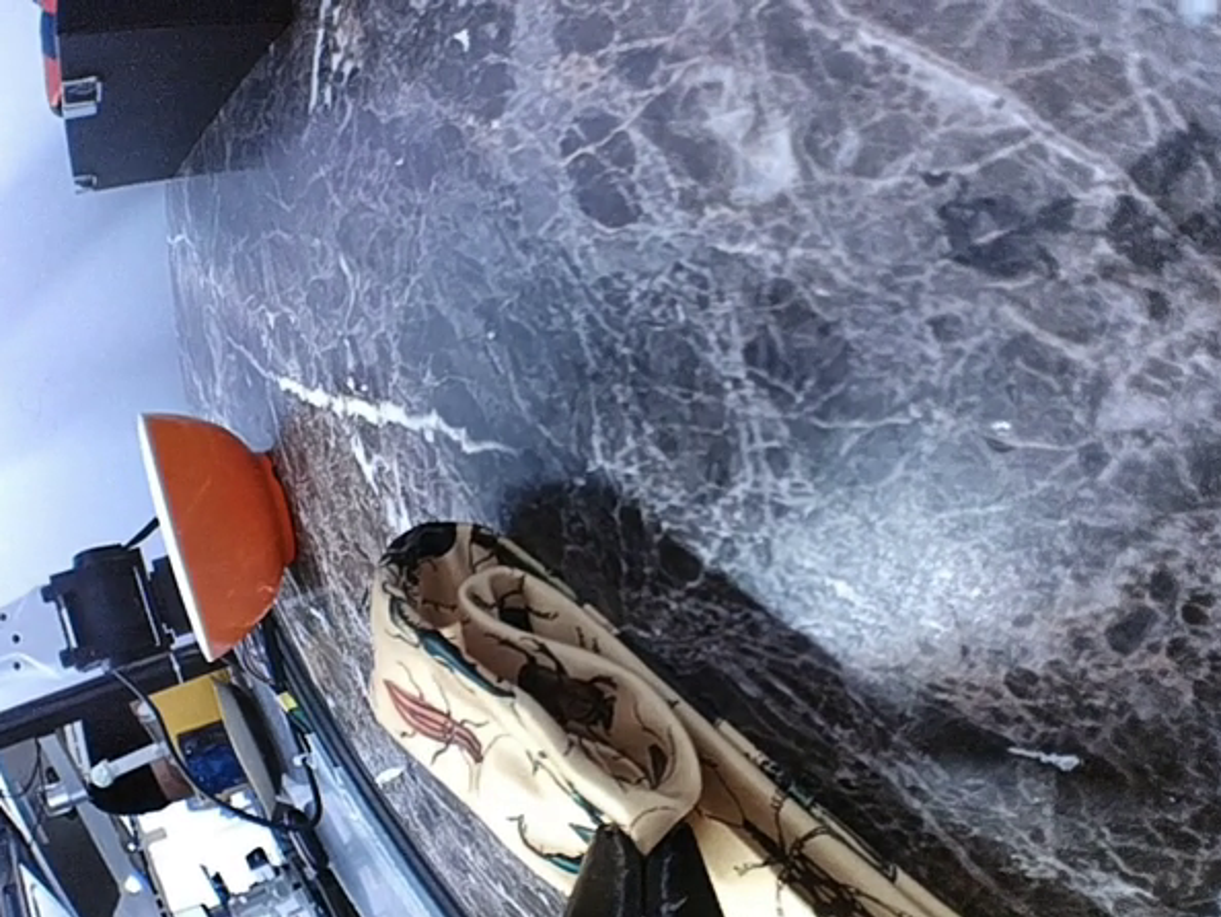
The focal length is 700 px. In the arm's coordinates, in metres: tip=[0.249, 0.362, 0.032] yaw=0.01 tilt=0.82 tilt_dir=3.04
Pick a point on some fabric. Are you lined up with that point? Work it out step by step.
Fabric: pixel (508, 687)
Where the gripper would land if lowered vertically: (732, 785)
Gap right in the picture ≈ -0.021 m
Gap up in the picture ≈ 0.022 m
Picture right, in the arm's axes = (cos(yaw), sin(yaw)) = (cos(0.01), sin(0.01)) = (1.000, 0.010)
Picture up, in the arm's axes = (-sin(yaw), cos(yaw)) = (-0.010, 1.000)
Move = gap right × picture right + gap up × picture up = -0.021 × (1.000, 0.010) + 0.022 × (-0.010, 1.000) = (-0.021, 0.022) m
Goal = tip + move = (0.249, 0.362) + (-0.021, 0.022) = (0.228, 0.384) m
Length of the move = √((-0.021)² + 0.022²) = 0.030 m
Lined up (within 0.02 m)? 0.030 ≥ 0.02, so no
